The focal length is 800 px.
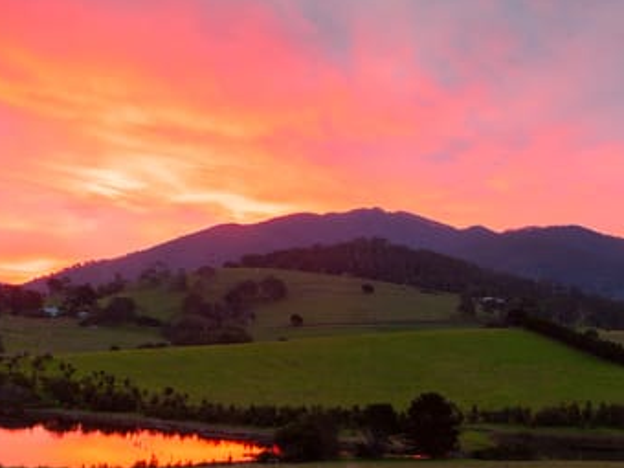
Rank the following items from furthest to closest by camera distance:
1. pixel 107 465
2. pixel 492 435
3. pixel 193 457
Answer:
1. pixel 492 435
2. pixel 193 457
3. pixel 107 465

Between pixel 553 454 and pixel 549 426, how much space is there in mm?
13585

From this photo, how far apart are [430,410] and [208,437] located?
22782 millimetres

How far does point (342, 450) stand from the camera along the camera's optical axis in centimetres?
5409

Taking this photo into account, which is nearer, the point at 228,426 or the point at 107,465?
the point at 107,465

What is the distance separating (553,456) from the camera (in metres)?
55.2

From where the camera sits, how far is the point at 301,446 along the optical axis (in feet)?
154

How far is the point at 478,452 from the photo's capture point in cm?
5416

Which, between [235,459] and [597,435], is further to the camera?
[597,435]

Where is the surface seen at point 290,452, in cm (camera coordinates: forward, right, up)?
(4686, -130, -1294)

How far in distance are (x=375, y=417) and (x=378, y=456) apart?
3265 mm

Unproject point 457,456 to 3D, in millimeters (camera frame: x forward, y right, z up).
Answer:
(51975, 9300, -14329)

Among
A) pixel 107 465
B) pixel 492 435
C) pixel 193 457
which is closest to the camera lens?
pixel 107 465

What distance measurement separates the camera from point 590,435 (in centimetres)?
6762

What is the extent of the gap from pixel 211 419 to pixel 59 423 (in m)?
14.8

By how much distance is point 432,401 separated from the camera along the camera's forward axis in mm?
53107

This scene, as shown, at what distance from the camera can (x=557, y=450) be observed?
60196mm

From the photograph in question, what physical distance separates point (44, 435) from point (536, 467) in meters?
41.3

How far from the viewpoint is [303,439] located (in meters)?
47.0

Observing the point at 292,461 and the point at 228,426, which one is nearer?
the point at 292,461

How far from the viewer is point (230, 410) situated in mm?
73446

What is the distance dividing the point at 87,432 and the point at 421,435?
102 feet

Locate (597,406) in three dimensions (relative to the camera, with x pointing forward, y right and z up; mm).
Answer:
(75537, 26067, -15929)
